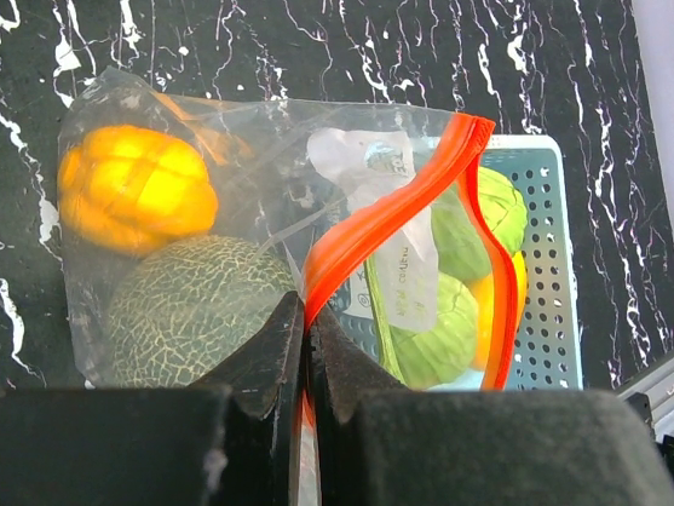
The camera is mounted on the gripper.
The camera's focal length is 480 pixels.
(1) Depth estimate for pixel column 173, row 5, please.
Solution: The distance from the camera to pixel column 173, row 5 is 33.8 cm.
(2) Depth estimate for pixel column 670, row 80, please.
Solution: The distance from the camera to pixel column 670, row 80 is 65.6 cm.
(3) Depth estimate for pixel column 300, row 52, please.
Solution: The distance from the camera to pixel column 300, row 52 is 39.0 cm.
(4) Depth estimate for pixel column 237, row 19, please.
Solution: The distance from the camera to pixel column 237, row 19 is 36.3 cm.
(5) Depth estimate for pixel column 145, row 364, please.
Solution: The distance from the camera to pixel column 145, row 364 is 22.4 cm.
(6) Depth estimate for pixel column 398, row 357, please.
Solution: The distance from the camera to pixel column 398, row 357 is 33.5 cm.
